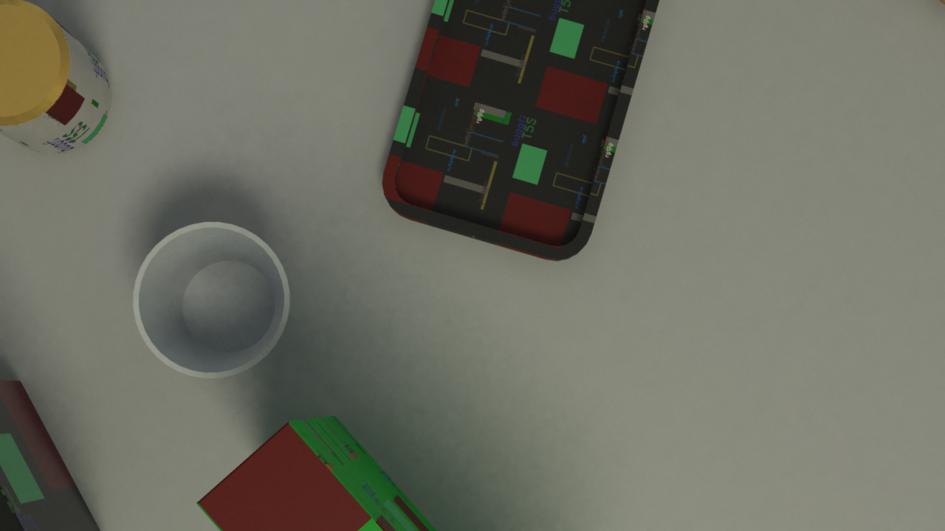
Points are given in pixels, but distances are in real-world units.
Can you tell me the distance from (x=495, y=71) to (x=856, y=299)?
0.243m

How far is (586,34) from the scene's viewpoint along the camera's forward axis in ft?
3.618

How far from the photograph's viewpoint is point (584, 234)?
3.547 ft

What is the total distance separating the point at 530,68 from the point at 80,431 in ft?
1.075

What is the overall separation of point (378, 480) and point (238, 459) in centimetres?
12.6

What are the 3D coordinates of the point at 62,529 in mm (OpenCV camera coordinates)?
(-213, 137, 1002)

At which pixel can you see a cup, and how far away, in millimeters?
(211, 299), 1091 millimeters

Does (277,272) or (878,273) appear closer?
(277,272)

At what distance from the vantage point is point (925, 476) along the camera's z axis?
3.571 feet

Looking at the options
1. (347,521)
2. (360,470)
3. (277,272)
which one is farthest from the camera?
(277,272)

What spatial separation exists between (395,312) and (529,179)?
10.7 cm

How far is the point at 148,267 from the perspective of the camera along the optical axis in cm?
102.2

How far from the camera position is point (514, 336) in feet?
3.589

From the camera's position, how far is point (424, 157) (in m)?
1.098

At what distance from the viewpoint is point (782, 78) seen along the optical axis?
1.104 meters

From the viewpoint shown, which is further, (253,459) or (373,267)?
(373,267)

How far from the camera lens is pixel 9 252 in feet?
3.600

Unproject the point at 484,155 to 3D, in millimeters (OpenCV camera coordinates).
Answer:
(7, -62, 1098)
